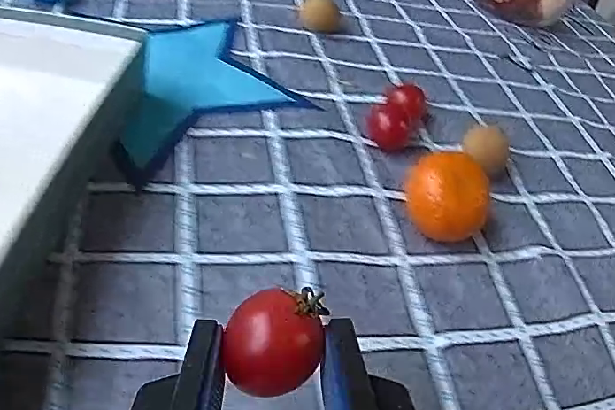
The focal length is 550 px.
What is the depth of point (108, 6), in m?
0.34
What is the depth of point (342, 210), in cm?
22.8
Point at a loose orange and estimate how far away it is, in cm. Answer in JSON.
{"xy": [448, 197], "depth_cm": 20.6}
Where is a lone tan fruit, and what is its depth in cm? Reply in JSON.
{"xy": [319, 13], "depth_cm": 33.7}
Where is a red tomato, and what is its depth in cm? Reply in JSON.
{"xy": [272, 343], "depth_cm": 10.9}
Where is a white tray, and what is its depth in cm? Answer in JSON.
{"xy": [54, 217], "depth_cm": 18.1}
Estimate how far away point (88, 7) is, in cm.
33.1
